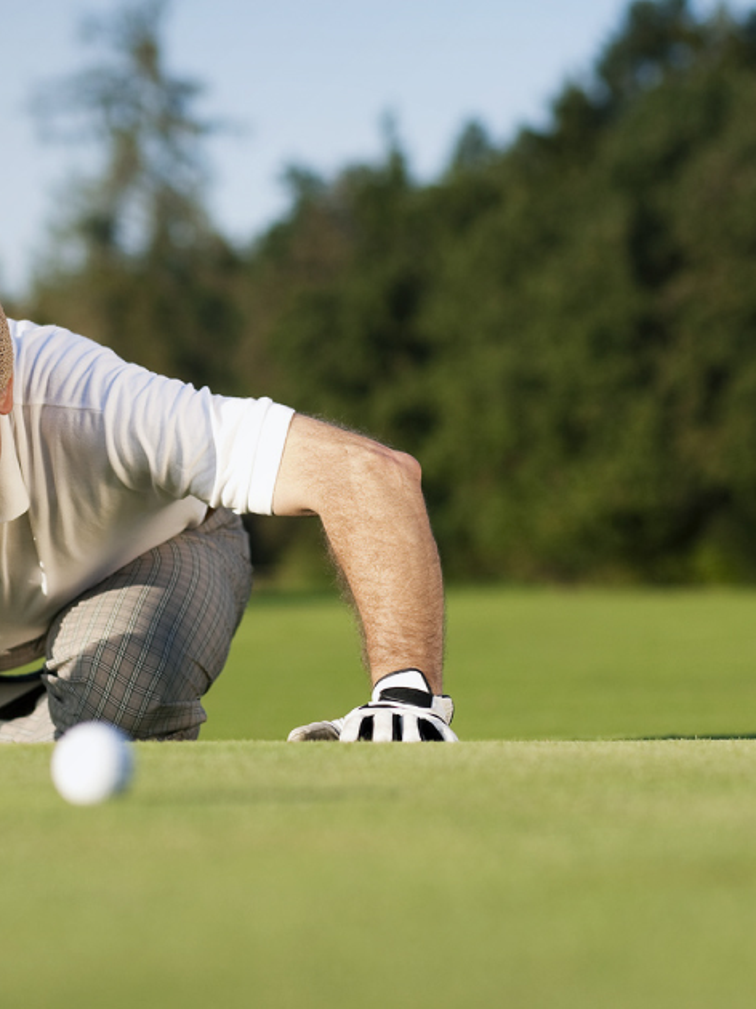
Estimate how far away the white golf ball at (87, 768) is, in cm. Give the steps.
Edges: (92, 721), (92, 805)
Physical span ≈ 10.3 cm
Span in the image = 805 − 721 = 84 px
Focal length ≈ 1720 px
Distance = focal length × physical span ÷ span in the image = 1720 × 10.3 ÷ 84 = 210.9 cm
